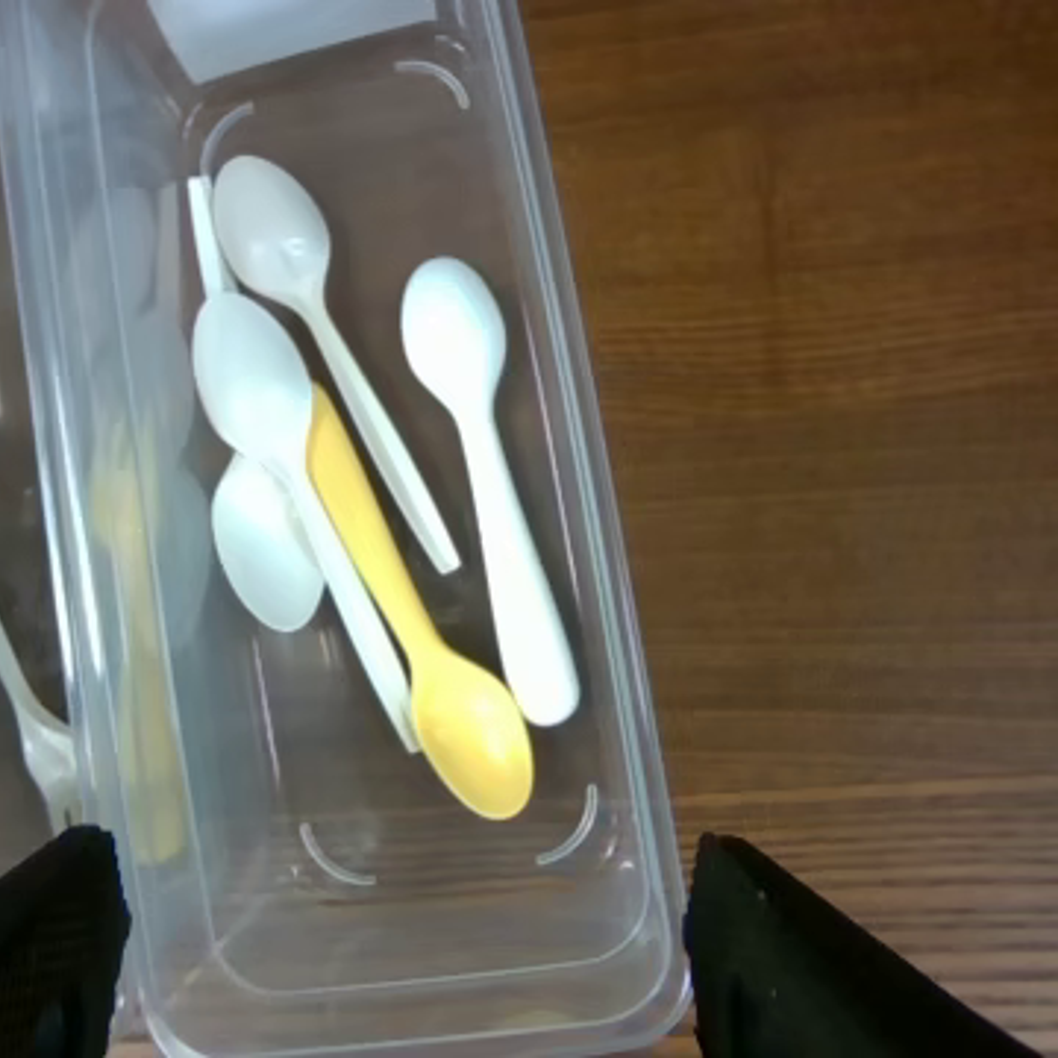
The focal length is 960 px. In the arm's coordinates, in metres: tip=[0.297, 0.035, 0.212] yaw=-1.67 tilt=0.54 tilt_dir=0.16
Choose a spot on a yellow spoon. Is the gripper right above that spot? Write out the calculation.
Yellow spoon: at (465, 718)
Where the gripper would land: (506, 701)
Gap right in the picture ≈ -0.013 m
Gap up in the picture ≈ -0.005 m
Picture right, in the arm's axes = (cos(yaw), sin(yaw)) = (cos(-1.67), sin(-1.67)) = (-0.099, -0.995)
Picture up, in the arm's axes = (-sin(yaw), cos(yaw)) = (0.995, -0.099)
Move = gap right * picture right + gap up * picture up = -0.013 * (-0.099, -0.995) + (-0.005) * (0.995, -0.099) = (-0.004, 0.013) m
Goal = tip + move = (0.297, 0.035) + (-0.004, 0.013) = (0.293, 0.048) m
Length of the move = sqrt((-0.004)^2 + 0.013^2) = 0.014 m
Lined up (within 0.02 m)? 0.014 < 0.02, so yes
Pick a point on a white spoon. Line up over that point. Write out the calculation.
White spoon: at (454, 321)
Where the gripper would land: (506, 701)
Gap right in the picture ≈ -0.016 m
Gap up in the picture ≈ 0.122 m
Picture right, in the arm's axes = (cos(yaw), sin(yaw)) = (cos(-1.67), sin(-1.67)) = (-0.099, -0.995)
Picture up, in the arm's axes = (-sin(yaw), cos(yaw)) = (0.995, -0.099)
Move = gap right * picture right + gap up * picture up = -0.016 * (-0.099, -0.995) + 0.122 * (0.995, -0.099) = (0.123, 0.004) m
Goal = tip + move = (0.297, 0.035) + (0.123, 0.004) = (0.420, 0.039) m
Length of the move = sqrt(0.123^2 + 0.004^2) = 0.123 m
Already lined up (within 0.02 m)? 0.123 >= 0.02, so no
